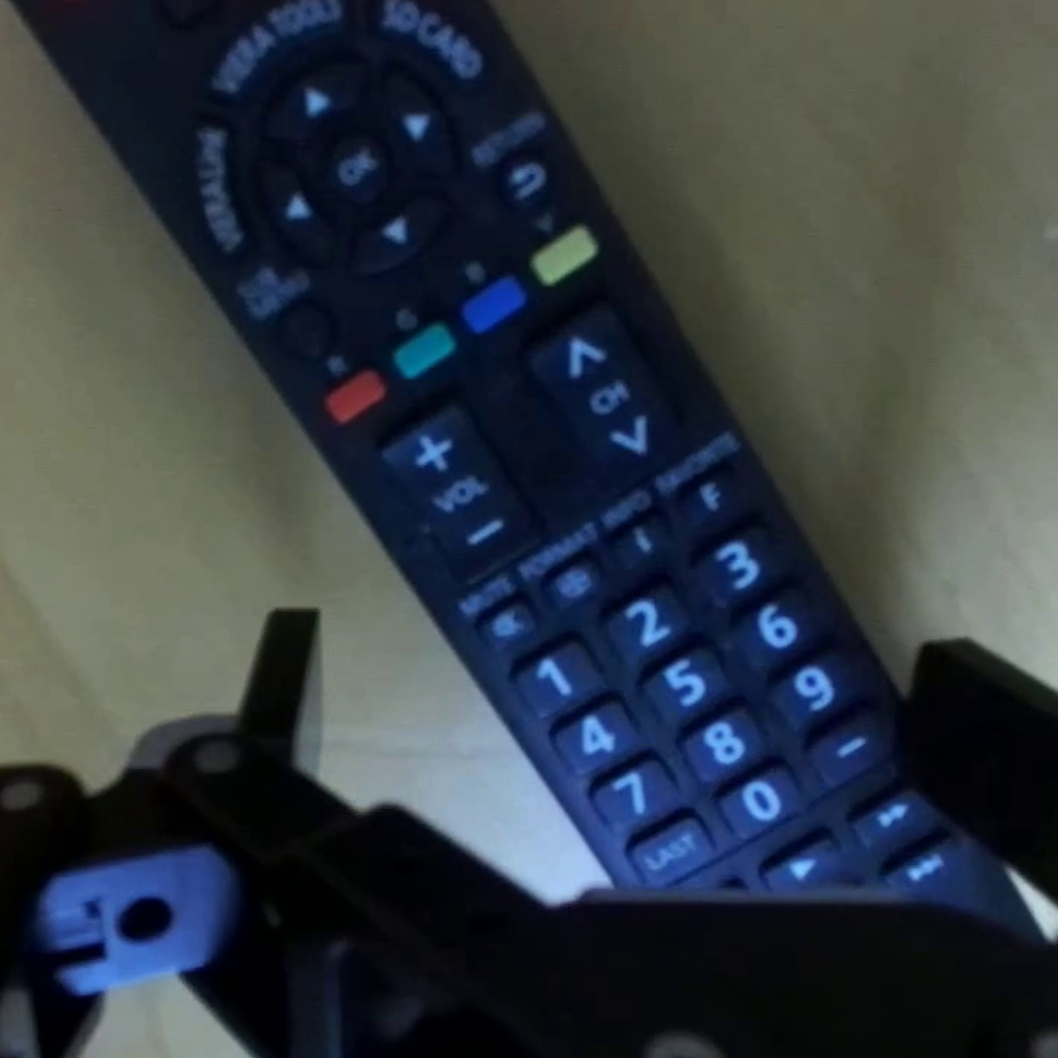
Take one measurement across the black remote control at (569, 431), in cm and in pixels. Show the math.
Real size ~ 4.8 cm
Edges: (392, 552), (691, 348)
Apparent size = sqrt((691 - 392)**2 + (552 - 348)**2) = 362 px
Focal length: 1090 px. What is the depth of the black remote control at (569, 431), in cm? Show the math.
Distance = focal length * real size / apparent size = 1090 * 4.8 / 362 = 14.5 cm
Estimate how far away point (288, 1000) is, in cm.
9.9
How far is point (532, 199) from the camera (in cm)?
13.7
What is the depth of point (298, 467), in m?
0.173
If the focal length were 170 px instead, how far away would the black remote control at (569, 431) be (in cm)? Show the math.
Distance = focal length * real size / apparent size = 170 * 4.8 / 362 = 2.3 cm
